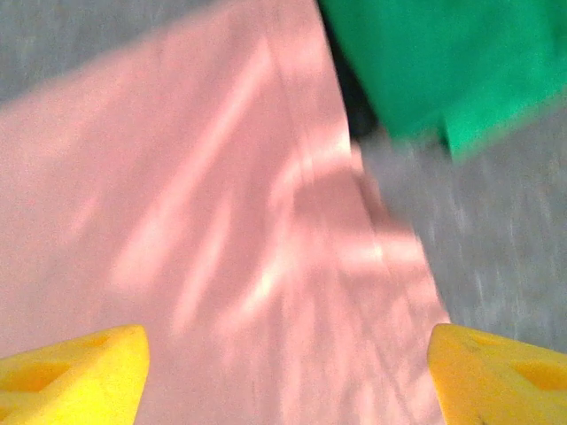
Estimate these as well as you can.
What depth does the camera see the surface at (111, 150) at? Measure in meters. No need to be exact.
0.20 meters
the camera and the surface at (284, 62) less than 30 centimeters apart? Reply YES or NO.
YES
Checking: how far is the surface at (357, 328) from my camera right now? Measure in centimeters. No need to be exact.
21 centimeters
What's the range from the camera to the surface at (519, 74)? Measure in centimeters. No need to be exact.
15 centimeters
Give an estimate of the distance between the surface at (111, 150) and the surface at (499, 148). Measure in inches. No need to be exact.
9 inches
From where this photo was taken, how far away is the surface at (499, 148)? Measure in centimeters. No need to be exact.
19 centimeters
